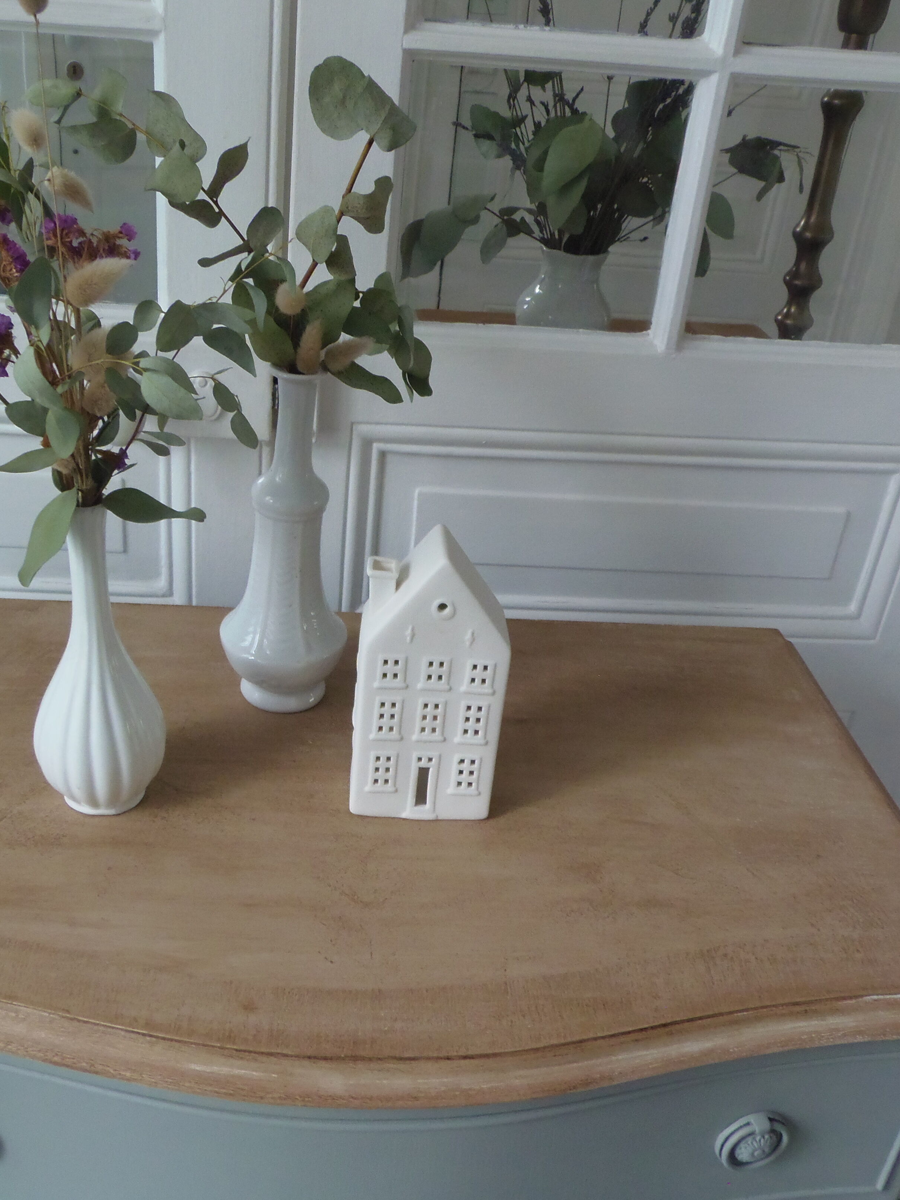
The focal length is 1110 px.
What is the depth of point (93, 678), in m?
0.691
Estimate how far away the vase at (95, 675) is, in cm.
73.5
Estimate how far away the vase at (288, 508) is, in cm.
84.6
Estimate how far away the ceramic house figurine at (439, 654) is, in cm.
75.8
